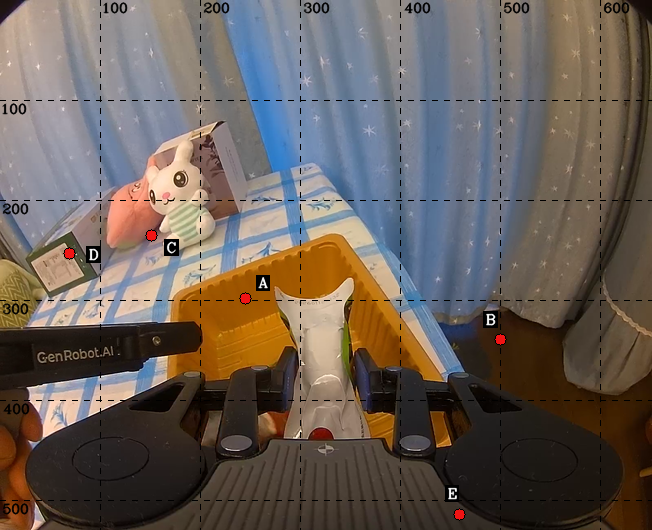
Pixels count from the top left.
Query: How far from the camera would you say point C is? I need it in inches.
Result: ~24.9 inches
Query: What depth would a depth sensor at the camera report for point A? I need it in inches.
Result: ~13.9 inches
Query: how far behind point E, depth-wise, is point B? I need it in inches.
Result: ~41.0 inches
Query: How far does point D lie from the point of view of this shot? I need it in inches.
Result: ~19.6 inches
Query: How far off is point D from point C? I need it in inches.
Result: ~8.2 inches
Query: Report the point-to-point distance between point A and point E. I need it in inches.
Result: ~13.3 inches
